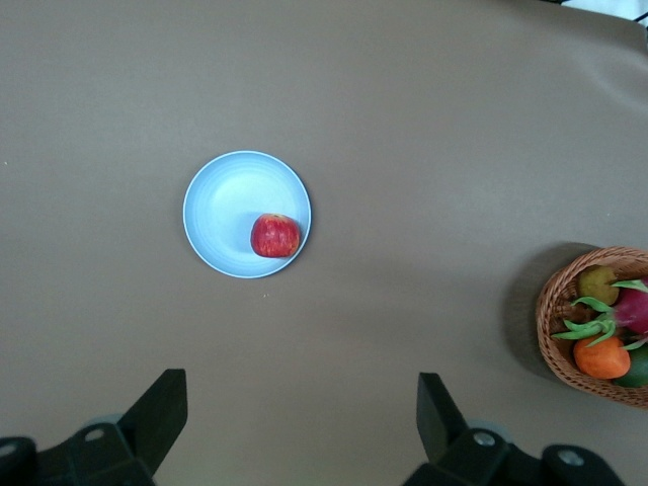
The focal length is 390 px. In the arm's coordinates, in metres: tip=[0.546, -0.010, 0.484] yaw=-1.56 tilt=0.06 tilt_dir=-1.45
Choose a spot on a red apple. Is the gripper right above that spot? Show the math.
Red apple: at (275, 237)
Going straight down, the gripper lands at: (304, 261)
Error right in the picture ≈ -0.041 m
Error up in the picture ≈ 0.044 m
Picture right, in the arm's axes = (cos(yaw), sin(yaw)) = (cos(-1.56), sin(-1.56)) = (0.011, -1.000)
Picture up, in the arm's axes = (-sin(yaw), cos(yaw)) = (1.000, 0.011)
Move = error right * picture right + error up * picture up = -0.041 * (0.011, -1.000) + 0.044 * (1.000, 0.011) = (0.044, 0.041) m
Target = tip + move = (0.546, -0.010) + (0.044, 0.041) = (0.590, 0.031) m
Length of the move = sqrt(0.044^2 + 0.041^2) = 0.060 m
Lined up (within 0.02 m)? 0.060 >= 0.02, so no
